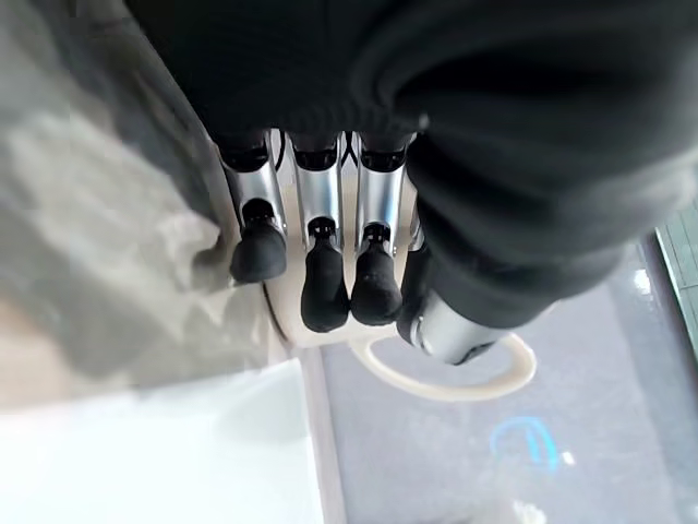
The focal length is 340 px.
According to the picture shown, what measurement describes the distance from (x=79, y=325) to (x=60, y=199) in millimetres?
23

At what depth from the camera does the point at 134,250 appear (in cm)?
8.0

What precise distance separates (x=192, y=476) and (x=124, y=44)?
0.113m

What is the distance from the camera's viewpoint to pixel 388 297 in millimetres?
120

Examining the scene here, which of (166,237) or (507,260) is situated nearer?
(507,260)

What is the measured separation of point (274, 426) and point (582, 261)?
5.84 inches

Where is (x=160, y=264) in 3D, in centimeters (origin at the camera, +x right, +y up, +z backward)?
(-5.1, 0.5, -8.9)

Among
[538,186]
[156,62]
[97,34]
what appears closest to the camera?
[538,186]

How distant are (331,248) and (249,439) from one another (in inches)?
3.26

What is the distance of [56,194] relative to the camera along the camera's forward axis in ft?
0.197

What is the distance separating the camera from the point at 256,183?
0.119 m

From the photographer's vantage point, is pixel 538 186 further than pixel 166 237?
No

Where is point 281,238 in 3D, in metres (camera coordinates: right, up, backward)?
(-0.028, 0.017, -0.128)

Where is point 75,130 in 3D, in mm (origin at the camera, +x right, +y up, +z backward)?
(-55, 30, -67)

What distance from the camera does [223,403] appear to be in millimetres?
116

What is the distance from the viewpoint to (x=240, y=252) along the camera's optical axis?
0.117m

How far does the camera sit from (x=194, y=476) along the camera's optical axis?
0.092 metres

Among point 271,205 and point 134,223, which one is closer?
point 134,223

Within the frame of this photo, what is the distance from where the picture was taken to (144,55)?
95 mm

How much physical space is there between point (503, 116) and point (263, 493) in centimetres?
15.3

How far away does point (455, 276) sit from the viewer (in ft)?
0.277

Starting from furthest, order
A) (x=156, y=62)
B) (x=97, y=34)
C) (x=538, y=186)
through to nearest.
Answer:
1. (x=156, y=62)
2. (x=97, y=34)
3. (x=538, y=186)

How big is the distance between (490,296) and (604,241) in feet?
0.094
